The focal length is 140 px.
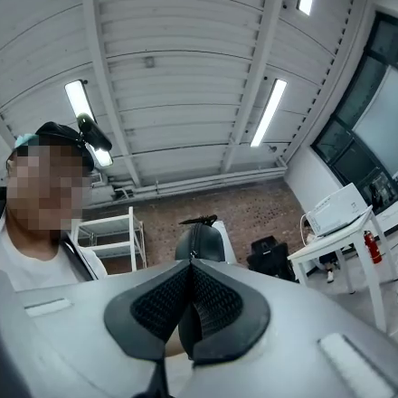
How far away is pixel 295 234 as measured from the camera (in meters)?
2.68

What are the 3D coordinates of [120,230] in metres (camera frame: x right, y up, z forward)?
(-1.429, -0.607, 2.270)

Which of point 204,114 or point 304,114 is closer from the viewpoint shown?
point 204,114

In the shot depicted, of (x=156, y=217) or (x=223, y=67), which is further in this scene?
(x=156, y=217)

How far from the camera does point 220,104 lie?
188.2 cm

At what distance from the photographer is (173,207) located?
9.184 feet

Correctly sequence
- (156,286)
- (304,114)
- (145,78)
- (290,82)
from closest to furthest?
(156,286) < (145,78) < (290,82) < (304,114)

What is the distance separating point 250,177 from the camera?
313.0 cm

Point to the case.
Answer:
(202, 245)

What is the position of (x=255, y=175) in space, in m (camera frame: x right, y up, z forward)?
(1.366, 0.544, 3.148)

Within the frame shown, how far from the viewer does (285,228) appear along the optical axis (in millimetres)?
2745

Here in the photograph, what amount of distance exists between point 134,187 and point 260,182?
9.978 feet

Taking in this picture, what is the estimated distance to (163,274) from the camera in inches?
3.26

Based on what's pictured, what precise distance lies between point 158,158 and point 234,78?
1837 millimetres

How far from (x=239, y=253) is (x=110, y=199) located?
284.6cm

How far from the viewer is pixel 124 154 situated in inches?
80.85

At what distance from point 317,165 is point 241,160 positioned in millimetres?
1830

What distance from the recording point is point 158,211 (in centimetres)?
272.3
